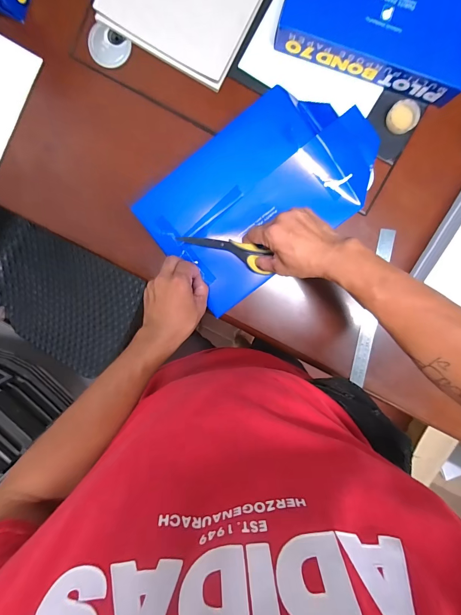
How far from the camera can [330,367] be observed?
54.9cm

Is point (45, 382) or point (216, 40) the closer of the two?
point (216, 40)

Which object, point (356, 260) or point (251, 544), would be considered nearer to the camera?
point (251, 544)

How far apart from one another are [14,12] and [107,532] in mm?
706

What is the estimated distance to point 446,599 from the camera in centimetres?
14.5

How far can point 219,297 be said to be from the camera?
1.593 ft

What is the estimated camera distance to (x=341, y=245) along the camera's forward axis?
0.362 m

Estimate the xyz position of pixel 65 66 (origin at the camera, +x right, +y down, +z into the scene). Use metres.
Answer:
(-0.267, -0.389, 0.490)

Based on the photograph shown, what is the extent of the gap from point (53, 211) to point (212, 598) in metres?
0.552

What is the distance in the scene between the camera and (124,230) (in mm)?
525

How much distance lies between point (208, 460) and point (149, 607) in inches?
3.60

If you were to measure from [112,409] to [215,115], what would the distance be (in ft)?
1.539

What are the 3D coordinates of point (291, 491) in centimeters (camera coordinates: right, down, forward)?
(4.1, 12.3, 20.2)

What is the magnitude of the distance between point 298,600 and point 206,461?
0.330 ft

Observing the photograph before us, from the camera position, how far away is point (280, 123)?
0.447 m

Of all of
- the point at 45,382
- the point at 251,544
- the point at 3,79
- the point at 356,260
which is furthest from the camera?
the point at 45,382

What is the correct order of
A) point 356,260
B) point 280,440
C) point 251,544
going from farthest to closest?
point 356,260, point 280,440, point 251,544

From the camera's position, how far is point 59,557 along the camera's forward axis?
17.3 centimetres

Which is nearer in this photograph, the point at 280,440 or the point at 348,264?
the point at 280,440

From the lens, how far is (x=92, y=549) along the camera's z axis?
0.567 feet

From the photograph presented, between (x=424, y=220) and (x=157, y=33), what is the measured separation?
52.9 cm

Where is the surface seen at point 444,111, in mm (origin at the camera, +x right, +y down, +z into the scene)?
(340, -310, 481)

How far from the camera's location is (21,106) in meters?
0.500
